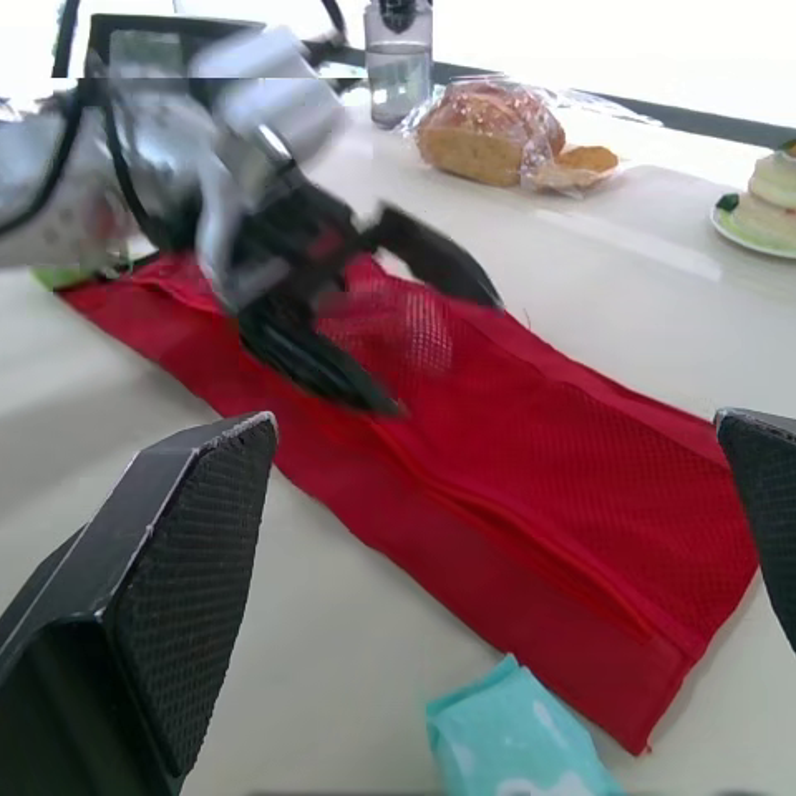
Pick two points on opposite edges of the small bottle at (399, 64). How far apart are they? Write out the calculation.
Physical size ≈ 7.6 cm
Opposite edges: (367, 64), (431, 64)
Size in pixels = 431 - 367 = 64 px
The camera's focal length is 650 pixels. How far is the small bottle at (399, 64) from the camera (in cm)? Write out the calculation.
Distance from the camera = focal length · physical size / size in pixels = 650 · 7.6 / 64 = 77.2 cm
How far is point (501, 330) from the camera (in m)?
0.405
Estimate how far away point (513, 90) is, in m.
0.632
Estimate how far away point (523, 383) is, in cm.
36.6
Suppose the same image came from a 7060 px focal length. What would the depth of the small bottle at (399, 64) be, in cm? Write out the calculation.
Distance from the camera = focal length · physical size / size in pixels = 7060 · 7.6 / 64 = 838.4 cm
